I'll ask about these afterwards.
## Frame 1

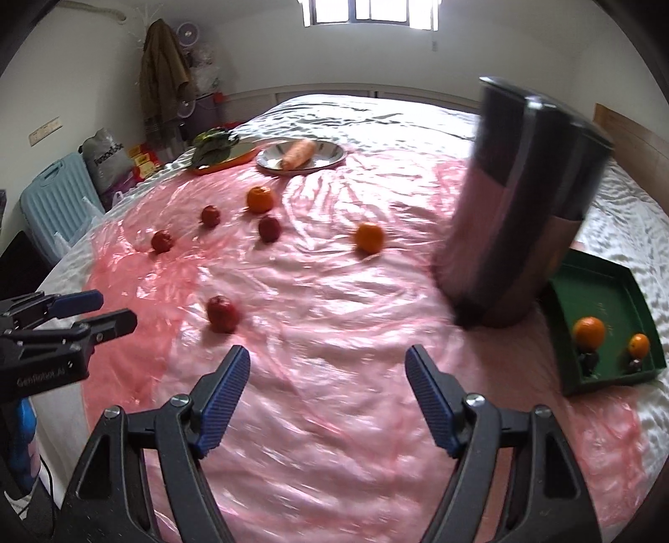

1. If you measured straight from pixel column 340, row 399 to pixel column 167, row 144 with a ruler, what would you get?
distance from pixel column 340, row 399 to pixel column 167, row 144 is roughly 215.8 cm
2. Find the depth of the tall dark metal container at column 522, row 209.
The distance between the camera and the tall dark metal container at column 522, row 209 comes out to 10.5 cm.
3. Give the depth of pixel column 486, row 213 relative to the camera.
Pixel column 486, row 213 has a depth from the camera of 18.2 cm.
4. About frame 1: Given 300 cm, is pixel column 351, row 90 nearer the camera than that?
yes
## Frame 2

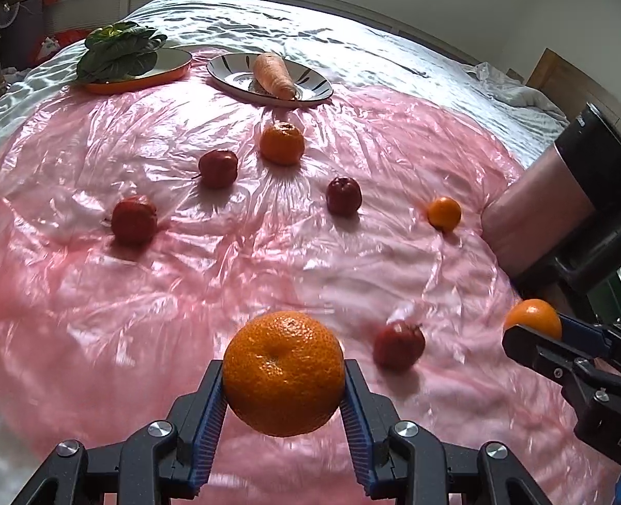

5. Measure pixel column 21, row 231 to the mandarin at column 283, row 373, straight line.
The estimated distance from the mandarin at column 283, row 373 to pixel column 21, row 231 is 20.5 cm.
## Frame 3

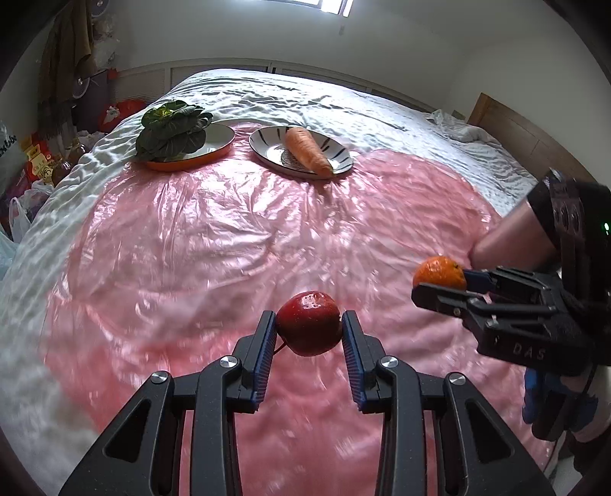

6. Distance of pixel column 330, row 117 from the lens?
Seen from the camera, pixel column 330, row 117 lies at a depth of 59.4 cm.
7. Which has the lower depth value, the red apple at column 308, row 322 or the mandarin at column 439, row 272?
Depth-wise, of the red apple at column 308, row 322 and the mandarin at column 439, row 272, the nearer is the red apple.
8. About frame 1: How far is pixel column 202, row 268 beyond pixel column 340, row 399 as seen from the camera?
Relative to the camera, pixel column 202, row 268 is deeper than pixel column 340, row 399 by 11.0 cm.
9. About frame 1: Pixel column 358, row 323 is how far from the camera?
The z-distance from the camera to pixel column 358, row 323 is 22.4 cm.
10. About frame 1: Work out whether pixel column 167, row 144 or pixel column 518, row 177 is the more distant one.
Seen from the camera, of pixel column 167, row 144 and pixel column 518, row 177 the further one is pixel column 167, row 144.
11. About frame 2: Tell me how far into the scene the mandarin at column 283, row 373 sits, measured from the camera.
The scene depth at the mandarin at column 283, row 373 is 9.1 cm.
